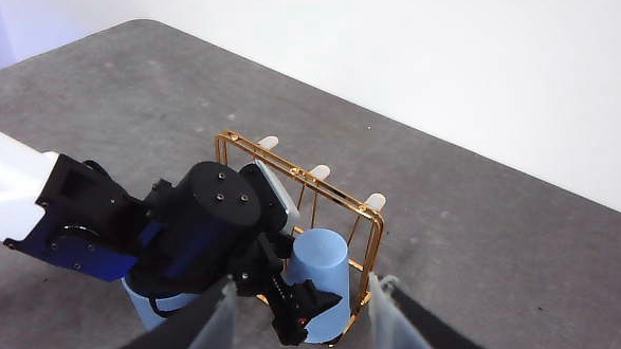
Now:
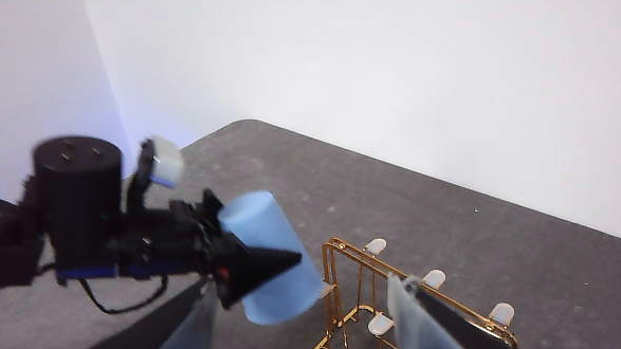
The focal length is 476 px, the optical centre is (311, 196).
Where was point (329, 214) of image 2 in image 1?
[229, 121]
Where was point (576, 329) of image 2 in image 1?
[440, 230]
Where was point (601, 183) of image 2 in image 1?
[478, 107]
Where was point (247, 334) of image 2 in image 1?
hidden
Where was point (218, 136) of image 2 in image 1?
[112, 34]
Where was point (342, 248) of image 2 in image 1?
[235, 139]
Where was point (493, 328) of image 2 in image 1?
[365, 209]
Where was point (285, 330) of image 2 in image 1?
hidden
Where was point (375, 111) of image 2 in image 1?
[281, 21]
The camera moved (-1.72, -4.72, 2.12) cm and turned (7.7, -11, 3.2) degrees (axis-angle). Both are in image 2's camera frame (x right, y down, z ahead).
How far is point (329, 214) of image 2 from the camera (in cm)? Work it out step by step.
Match in image 1: (229, 121)
Lens distortion: small
Without the rotation = (229, 121) rotated by (-7.7, 11, -3.2) degrees = (320, 188)
Shift in y = 188 - 214 = -26 px
Pixels from centre = 188 - 196 = -8 px
Depth = (focal length * move down - pixels from centre * move ahead) / shift = (476 * (-4.72) - (-8) * 2.12) / (-26) = (-2246.72 - (-16.96)) / (-26) = -2229.76 / (-26) = 85.8 cm
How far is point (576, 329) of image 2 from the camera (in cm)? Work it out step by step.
Match in image 1: (440, 230)
Lens distortion: small
Without the rotation = (440, 230) rotated by (-7.7, 11, -3.2) degrees = (552, 290)
Shift in y = 290 - 329 = -39 px
Pixels from centre = 290 - 196 = 94 px
Depth = (focal length * move down - pixels from centre * move ahead) / shift = (476 * (-4.72) - 94 * 2.12) / (-39) = (-2246.72 - 199.28) / (-39) = -2446 / (-39) = 62.7 cm
